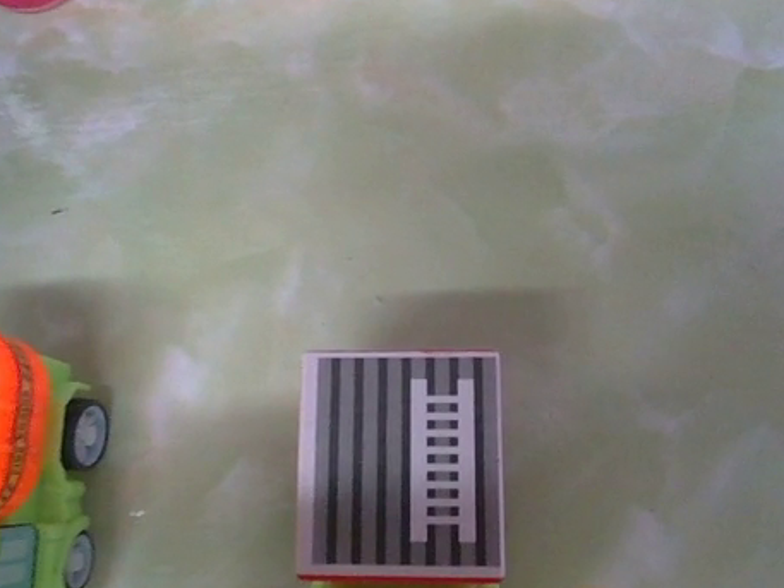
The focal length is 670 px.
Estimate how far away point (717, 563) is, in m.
0.113
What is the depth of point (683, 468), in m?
0.116
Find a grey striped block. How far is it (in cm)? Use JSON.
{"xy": [398, 434], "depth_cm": 8.4}
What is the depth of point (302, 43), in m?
0.137
